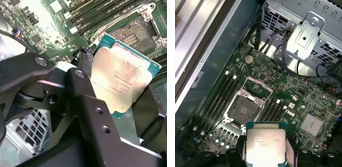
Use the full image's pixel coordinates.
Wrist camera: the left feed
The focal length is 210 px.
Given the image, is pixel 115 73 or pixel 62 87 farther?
pixel 115 73

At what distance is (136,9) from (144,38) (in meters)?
0.043

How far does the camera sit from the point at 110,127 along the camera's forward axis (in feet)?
0.273

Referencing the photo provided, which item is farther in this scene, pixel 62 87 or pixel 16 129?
pixel 16 129

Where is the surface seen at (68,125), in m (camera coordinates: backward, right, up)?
(-0.094, -0.007, -0.019)

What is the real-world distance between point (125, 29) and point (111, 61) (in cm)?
18.3

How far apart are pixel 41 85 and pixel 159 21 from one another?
0.823ft

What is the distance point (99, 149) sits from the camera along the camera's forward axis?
0.069 meters

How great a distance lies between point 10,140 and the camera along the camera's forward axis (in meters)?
0.325

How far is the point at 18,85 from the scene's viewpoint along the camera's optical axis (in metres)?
0.092

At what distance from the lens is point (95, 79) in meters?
0.150

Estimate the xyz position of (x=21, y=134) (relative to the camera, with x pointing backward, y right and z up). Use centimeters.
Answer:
(-33.4, -9.5, -7.8)

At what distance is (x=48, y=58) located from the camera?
34.6cm

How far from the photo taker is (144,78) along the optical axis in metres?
0.147

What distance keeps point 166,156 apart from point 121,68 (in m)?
0.069

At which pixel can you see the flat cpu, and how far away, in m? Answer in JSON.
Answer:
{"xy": [120, 77], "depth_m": 0.148}

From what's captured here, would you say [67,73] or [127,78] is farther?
[127,78]

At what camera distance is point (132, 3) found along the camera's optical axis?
29.0cm
